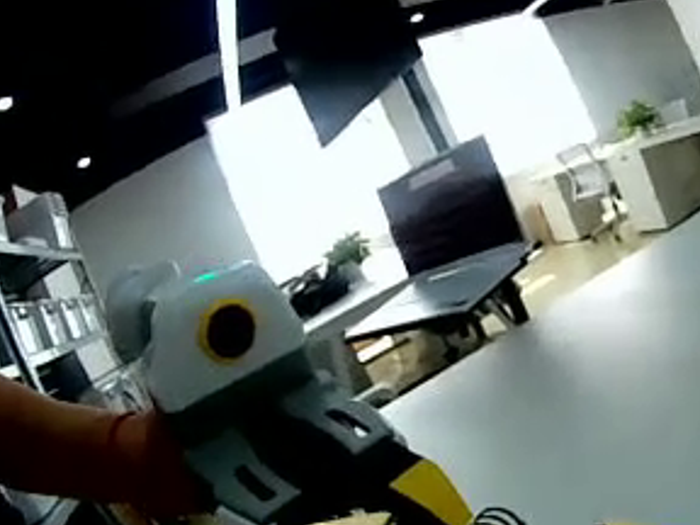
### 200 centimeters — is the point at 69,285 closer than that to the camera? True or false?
False.

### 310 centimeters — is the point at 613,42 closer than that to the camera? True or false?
False.

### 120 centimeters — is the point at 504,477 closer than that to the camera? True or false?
True.

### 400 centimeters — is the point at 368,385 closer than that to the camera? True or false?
True.

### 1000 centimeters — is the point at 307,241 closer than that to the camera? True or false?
True.

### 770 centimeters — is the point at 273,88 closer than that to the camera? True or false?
True.

